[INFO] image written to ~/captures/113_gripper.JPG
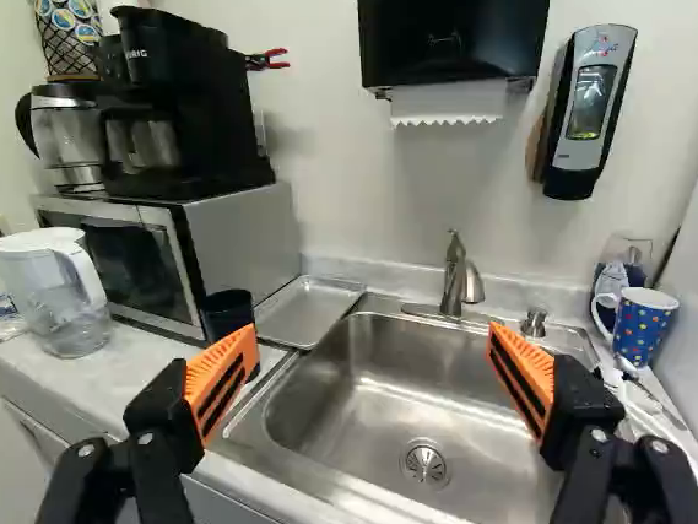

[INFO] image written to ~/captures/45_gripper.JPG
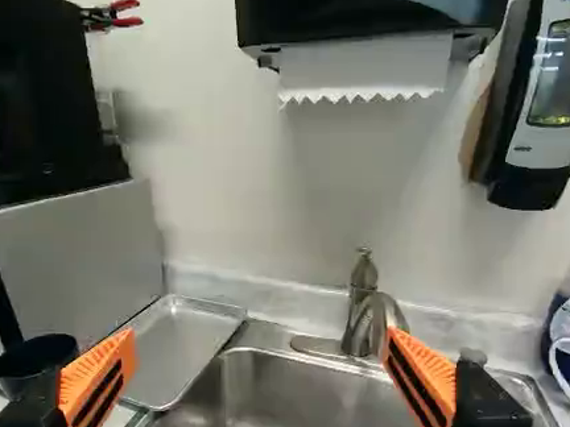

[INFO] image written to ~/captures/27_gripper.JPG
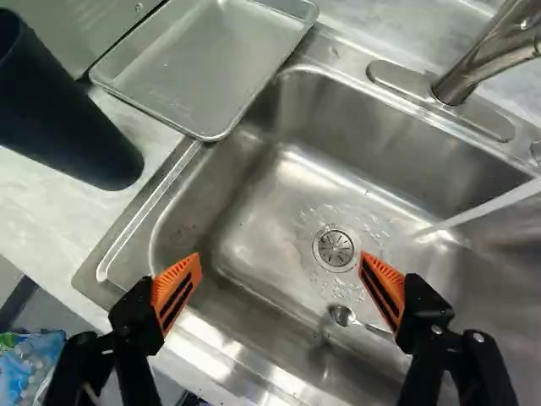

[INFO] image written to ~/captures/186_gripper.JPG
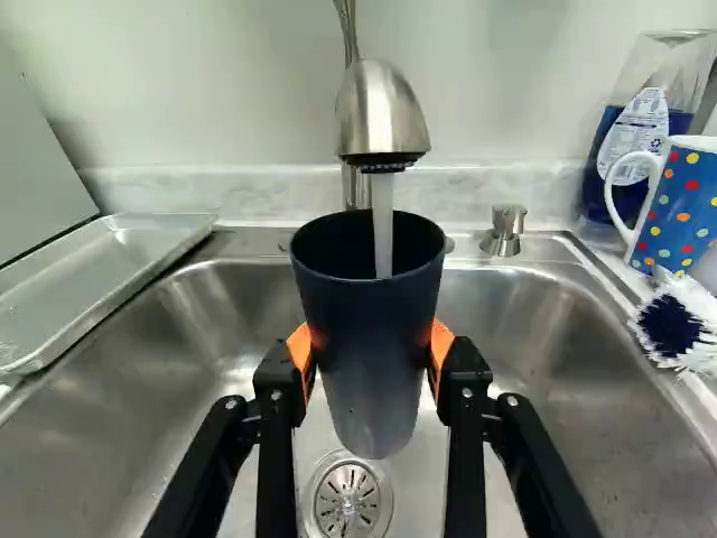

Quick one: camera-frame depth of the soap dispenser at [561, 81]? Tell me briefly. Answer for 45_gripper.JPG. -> That's 46.2 centimeters.
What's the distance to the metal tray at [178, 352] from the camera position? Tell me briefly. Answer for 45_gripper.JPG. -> The depth is 59.8 centimeters.
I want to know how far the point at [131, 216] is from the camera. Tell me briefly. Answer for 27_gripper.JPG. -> 26.2 centimeters, roughly.
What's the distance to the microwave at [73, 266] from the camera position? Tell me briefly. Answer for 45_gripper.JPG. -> It's about 51.7 centimeters away.
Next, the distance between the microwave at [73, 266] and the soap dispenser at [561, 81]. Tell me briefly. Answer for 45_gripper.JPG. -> Estimated: 76.9 centimeters.
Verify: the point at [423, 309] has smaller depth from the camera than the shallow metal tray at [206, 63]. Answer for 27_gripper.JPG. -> Yes
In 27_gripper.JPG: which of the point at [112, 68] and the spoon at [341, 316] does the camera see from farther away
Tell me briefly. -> It would be the spoon at [341, 316].
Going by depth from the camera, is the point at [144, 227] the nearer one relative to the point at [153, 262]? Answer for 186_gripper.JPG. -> No
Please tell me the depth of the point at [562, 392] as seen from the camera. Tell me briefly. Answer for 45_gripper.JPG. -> Roughly 54.0 centimeters from the viewpoint.
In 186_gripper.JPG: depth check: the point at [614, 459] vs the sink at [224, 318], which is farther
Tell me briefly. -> The sink at [224, 318] is deeper.
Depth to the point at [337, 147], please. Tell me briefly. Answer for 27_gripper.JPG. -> The camera is 45.3 centimeters from the point at [337, 147].
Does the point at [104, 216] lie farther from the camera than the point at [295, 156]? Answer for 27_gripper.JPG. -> No
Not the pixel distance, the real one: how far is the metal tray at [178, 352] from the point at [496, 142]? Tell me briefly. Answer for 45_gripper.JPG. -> Somewhere around 65.3 centimeters.
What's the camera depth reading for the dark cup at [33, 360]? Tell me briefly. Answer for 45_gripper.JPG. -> The depth is 36.7 centimeters.
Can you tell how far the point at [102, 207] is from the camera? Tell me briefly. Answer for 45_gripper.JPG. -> 57.6 centimeters.
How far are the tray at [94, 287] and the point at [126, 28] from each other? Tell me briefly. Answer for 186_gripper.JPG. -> 37.0 centimeters
